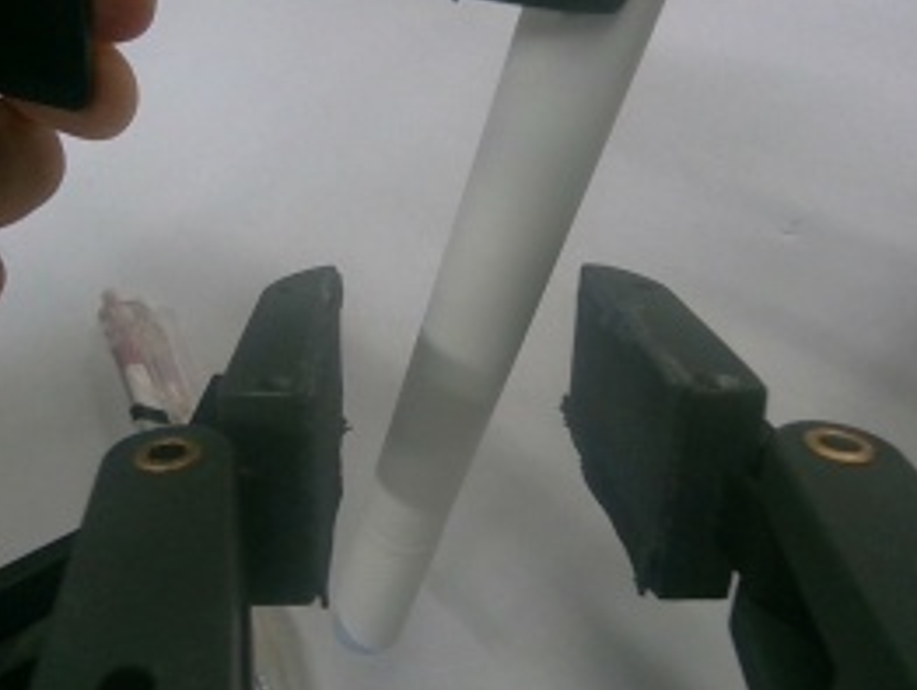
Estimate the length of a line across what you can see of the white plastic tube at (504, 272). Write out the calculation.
Real size: about 1.2 cm
Edges: (447, 248), (544, 289)
Apparent size = sqrt((544 - 447)^2 + (289 - 248)^2) = 105 px
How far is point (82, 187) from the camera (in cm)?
28.4
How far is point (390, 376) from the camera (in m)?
0.180
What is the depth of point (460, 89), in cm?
22.9
